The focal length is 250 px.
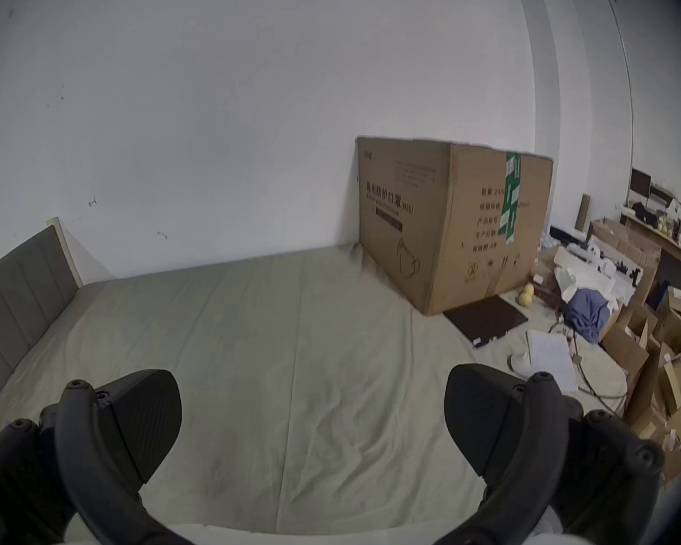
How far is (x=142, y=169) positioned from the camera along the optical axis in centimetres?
76.6

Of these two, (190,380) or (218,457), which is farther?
(190,380)

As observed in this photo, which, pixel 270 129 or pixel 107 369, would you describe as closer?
pixel 107 369

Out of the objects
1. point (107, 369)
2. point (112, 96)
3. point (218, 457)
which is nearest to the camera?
point (218, 457)

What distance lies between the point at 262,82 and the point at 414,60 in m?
0.724

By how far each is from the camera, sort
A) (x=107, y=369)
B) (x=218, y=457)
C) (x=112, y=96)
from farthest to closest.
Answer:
(x=112, y=96), (x=107, y=369), (x=218, y=457)

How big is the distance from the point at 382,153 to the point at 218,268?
82.1 cm

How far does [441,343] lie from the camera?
646 millimetres

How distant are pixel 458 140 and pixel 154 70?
4.898 ft

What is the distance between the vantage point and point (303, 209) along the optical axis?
1.092 meters

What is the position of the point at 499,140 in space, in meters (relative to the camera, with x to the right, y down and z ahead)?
(1.013, -0.780, 1.233)

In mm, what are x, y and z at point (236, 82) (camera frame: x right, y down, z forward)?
(-389, -744, 742)

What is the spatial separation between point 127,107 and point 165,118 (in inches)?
7.72

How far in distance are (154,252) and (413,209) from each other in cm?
110.3

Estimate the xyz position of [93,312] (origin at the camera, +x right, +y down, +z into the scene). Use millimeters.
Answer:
(-970, 187, 670)

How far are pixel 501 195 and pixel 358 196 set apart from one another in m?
0.668

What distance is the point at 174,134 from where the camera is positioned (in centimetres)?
75.3

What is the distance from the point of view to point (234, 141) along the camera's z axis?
858 mm

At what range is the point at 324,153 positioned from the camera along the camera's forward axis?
3.288ft

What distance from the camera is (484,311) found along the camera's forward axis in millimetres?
751

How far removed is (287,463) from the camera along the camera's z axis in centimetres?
37.3

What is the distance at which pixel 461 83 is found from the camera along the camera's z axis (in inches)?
39.13

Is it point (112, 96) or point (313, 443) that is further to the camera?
point (112, 96)
